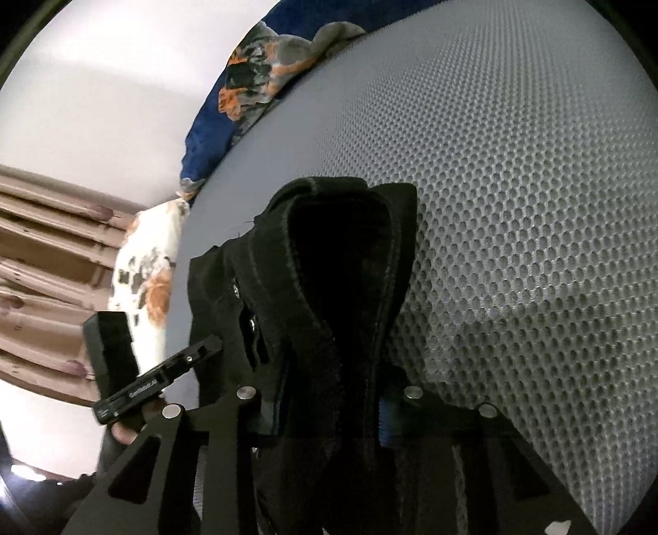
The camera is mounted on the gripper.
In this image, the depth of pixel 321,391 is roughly 9 cm.
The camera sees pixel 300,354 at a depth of 9 cm.
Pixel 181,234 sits 68 cm from the camera.
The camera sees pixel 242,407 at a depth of 7 cm.
